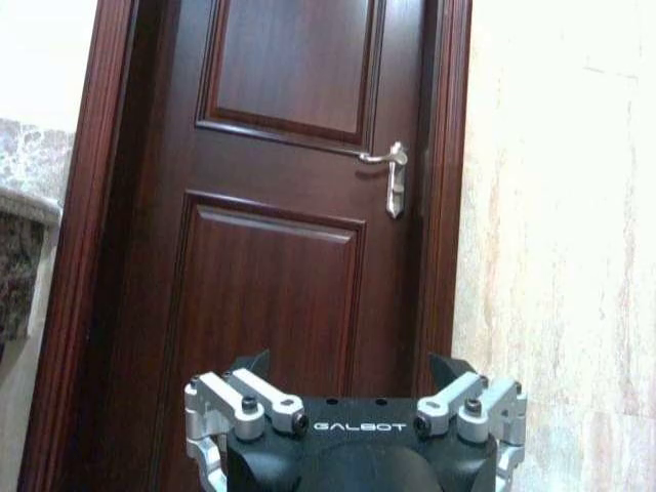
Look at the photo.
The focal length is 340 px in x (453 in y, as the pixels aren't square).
3D dist the spot at (412,420) to the spot at (369,163) - 0.75 metres
range to the spot at (331,43) - 0.85 metres
the spot at (576,458) distance from lens - 0.71 metres
z offset the spot at (369,163) from the spot at (412,420) - 0.71 metres
the spot at (21,327) depth value - 0.62 metres
estimated 3D distance, the spot at (491,249) to the spot at (112,169) - 0.82 metres
the spot at (112,169) camera range - 0.67 metres
